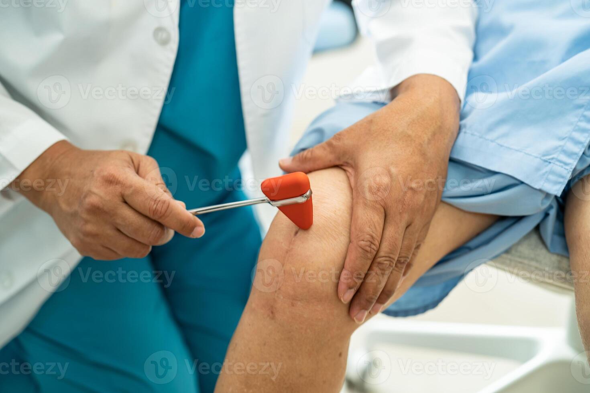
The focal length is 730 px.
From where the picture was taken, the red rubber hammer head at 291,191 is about 20.5 inches away.
